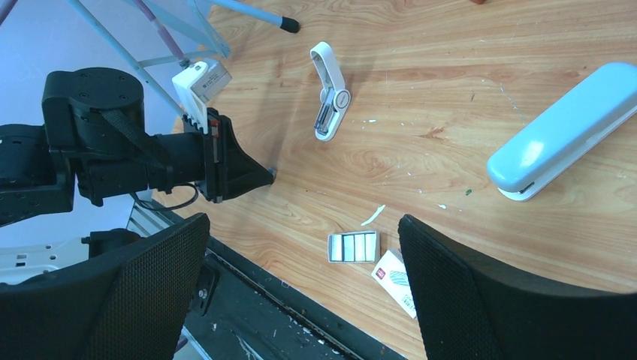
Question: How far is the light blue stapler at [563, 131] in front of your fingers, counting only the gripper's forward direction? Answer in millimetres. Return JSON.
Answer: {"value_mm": 73}

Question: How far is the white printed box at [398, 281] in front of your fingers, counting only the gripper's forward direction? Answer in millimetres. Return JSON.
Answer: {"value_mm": 32}

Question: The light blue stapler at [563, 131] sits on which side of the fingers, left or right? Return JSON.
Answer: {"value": "right"}

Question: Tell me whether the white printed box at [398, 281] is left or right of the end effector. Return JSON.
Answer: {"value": "right"}

